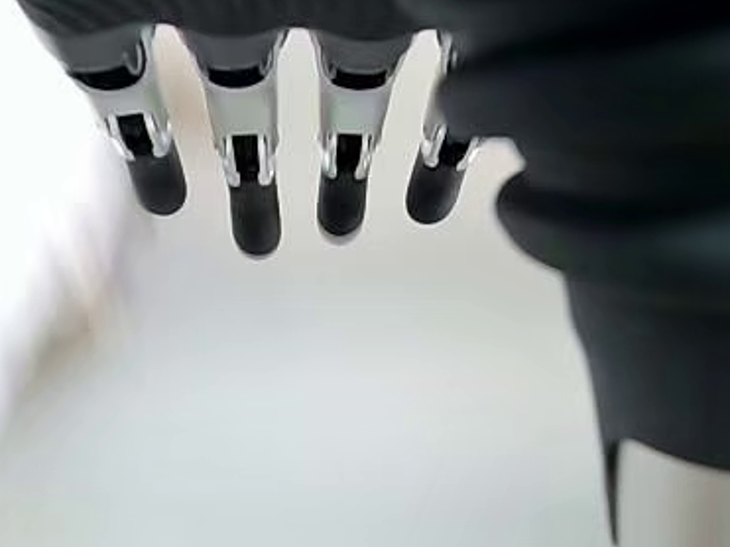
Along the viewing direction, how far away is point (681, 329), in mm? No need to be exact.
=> Point (681, 329) sits 59 mm from the camera.
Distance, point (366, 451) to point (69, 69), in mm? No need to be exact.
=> The distance separating point (366, 451) and point (69, 69) is roughly 1027 mm.
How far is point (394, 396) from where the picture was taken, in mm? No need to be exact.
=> Point (394, 396) appears at a camera distance of 1112 mm.
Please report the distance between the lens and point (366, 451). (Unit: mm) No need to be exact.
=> Relative to the camera, point (366, 451) sits at a depth of 1080 mm.
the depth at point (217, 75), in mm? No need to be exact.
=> In this image, the depth of point (217, 75) is roughly 150 mm.
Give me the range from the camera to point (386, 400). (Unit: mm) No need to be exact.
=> Point (386, 400) is at a depth of 1111 mm.
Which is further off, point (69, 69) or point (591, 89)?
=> Between point (69, 69) and point (591, 89), the more distant from the lens is point (69, 69).
